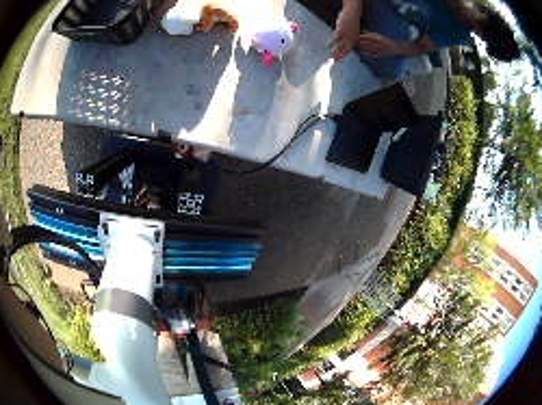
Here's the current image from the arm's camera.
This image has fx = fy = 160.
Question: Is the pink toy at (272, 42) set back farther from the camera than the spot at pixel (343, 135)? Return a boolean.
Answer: False

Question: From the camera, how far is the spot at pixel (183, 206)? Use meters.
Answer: ~0.328 m.

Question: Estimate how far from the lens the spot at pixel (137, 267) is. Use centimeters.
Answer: ~21.2 cm.

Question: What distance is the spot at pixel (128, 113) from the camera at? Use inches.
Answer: ~11.3 in.

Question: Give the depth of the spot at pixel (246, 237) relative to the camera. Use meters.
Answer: ~0.378 m.

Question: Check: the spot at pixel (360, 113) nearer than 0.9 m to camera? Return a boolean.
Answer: True

